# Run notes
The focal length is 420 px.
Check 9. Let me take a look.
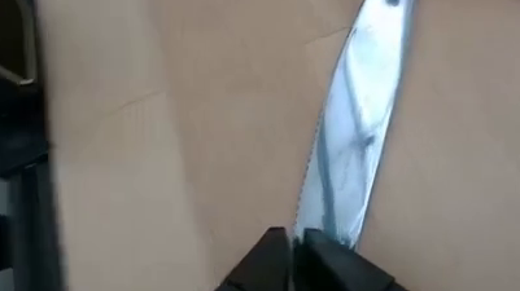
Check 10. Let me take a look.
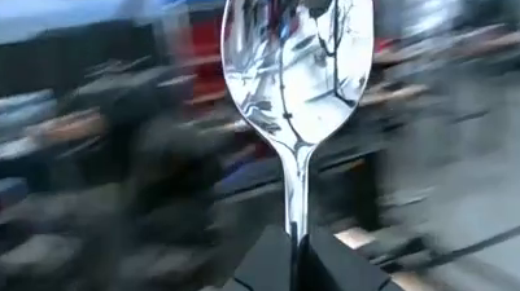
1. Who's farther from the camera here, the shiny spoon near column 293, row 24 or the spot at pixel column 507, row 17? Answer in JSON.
{"estimate": "spot at pixel column 507, row 17"}
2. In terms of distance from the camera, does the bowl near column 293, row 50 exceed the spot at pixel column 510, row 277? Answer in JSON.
{"estimate": false}
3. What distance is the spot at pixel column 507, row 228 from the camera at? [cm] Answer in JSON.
{"estimate_cm": 238.1}
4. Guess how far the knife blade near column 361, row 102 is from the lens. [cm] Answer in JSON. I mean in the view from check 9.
{"estimate_cm": 11.6}
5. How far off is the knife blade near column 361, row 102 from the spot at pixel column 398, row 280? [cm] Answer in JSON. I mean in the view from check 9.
{"estimate_cm": 4.8}
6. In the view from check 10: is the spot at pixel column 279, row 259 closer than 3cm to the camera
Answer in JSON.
{"estimate": false}
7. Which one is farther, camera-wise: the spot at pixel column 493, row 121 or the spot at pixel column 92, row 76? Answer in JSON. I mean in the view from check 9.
{"estimate": "spot at pixel column 92, row 76"}
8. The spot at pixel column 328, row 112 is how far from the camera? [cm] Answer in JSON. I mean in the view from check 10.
{"estimate_cm": 10.9}
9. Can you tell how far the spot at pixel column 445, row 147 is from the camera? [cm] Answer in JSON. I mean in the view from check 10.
{"estimate_cm": 380.1}
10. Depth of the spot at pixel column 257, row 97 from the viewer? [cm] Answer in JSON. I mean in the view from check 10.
{"estimate_cm": 11.0}
